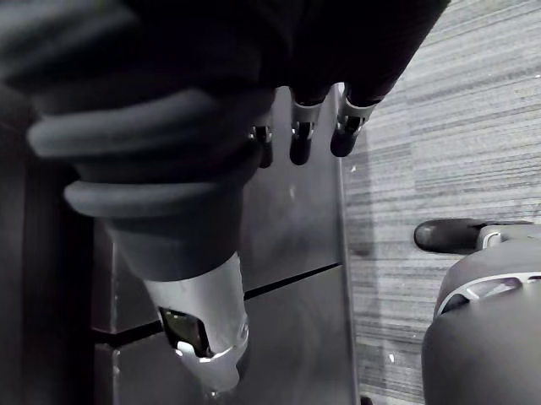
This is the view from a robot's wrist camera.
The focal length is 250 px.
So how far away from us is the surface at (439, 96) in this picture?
0.57 metres
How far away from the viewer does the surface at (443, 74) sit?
0.57 metres
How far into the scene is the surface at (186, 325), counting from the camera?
0.07 metres
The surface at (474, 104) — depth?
0.53 metres
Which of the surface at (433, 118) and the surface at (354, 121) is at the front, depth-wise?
the surface at (354, 121)
